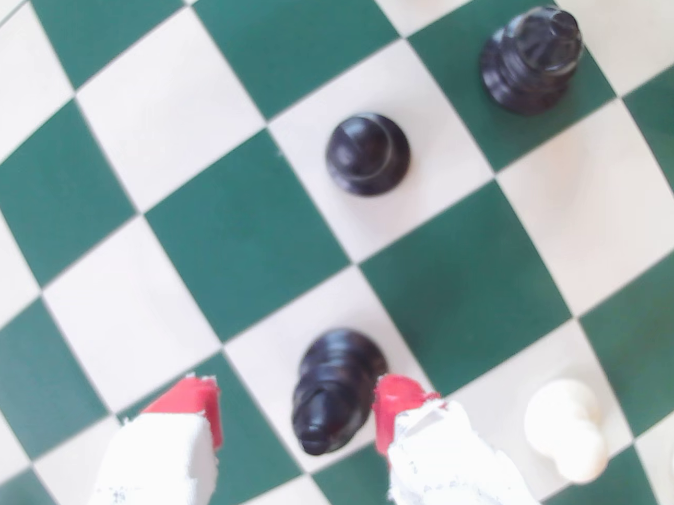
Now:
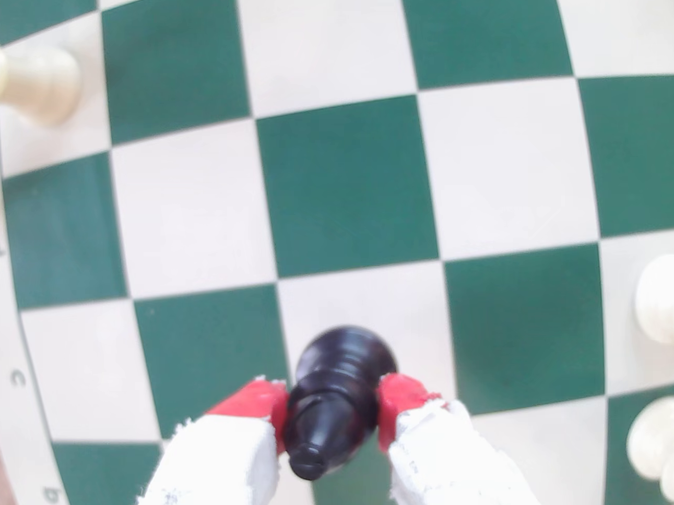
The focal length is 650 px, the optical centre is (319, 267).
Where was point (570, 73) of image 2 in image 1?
[300, 471]
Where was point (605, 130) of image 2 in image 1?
[350, 502]
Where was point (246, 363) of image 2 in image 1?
out of view
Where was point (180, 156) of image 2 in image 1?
out of view
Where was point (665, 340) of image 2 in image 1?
out of view
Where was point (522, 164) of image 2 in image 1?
out of view
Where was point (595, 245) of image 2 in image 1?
out of view
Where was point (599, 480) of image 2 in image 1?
out of view
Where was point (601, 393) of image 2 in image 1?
out of view
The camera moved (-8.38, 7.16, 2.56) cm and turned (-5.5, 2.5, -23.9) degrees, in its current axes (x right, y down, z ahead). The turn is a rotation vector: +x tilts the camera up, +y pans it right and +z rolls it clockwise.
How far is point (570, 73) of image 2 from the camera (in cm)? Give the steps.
In image 1: (300, 471)
Lens distortion: too large to triangulate
Depth ≈ 12.8 cm
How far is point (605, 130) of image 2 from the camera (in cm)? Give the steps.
In image 1: (350, 502)
Lens distortion: too large to triangulate
Depth ≈ 12.9 cm
